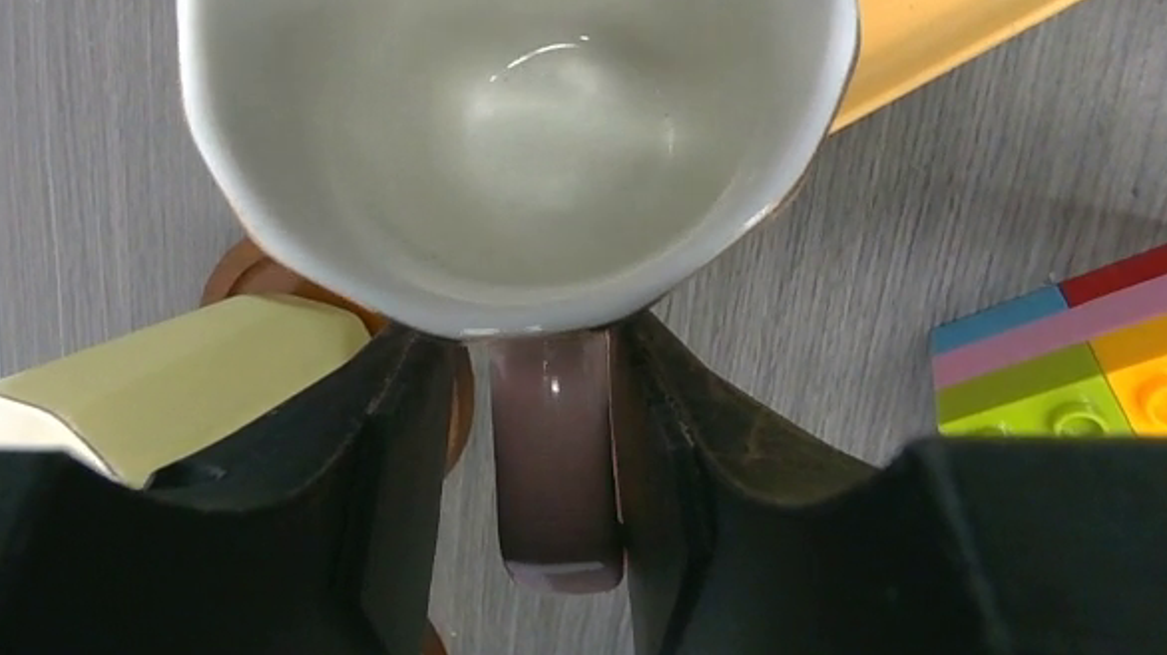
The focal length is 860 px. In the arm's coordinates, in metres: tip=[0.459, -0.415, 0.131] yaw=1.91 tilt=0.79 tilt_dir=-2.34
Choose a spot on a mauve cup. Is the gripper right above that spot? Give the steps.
Mauve cup: pixel (486, 140)
Spot straight below the gripper: (686, 208)
Error right in the picture ~ -0.002 m
Error up in the picture ~ 0.030 m
Picture right, in the arm's axes = (cos(yaw), sin(yaw)) = (cos(1.91), sin(1.91)) = (-0.333, 0.943)
Picture up, in the arm's axes = (-sin(yaw), cos(yaw)) = (-0.943, -0.333)
Move = error right * picture right + error up * picture up = -0.002 * (-0.333, 0.943) + 0.030 * (-0.943, -0.333) = (-0.028, -0.012) m
New position = tip + move = (0.459, -0.415) + (-0.028, -0.012) = (0.431, -0.427) m
Distance to move = sqrt((-0.028)**2 + (-0.012)**2) = 0.030 m
Lined up (within 0.02 m)? 0.030 >= 0.02, so no
